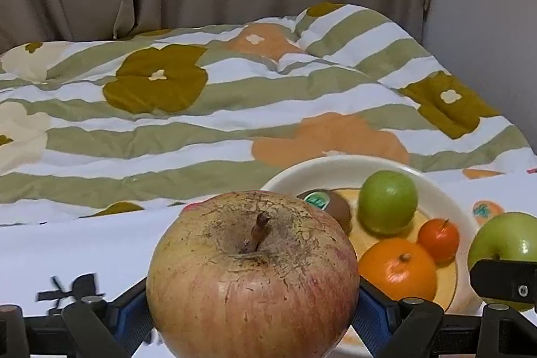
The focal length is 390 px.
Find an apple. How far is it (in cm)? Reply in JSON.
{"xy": [251, 288], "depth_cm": 10.1}
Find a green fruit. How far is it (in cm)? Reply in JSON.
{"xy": [388, 197], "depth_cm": 30.3}
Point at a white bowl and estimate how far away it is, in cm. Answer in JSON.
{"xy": [332, 172], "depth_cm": 35.6}
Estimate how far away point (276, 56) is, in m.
1.00
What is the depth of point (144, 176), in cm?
67.9
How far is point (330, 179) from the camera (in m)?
0.36
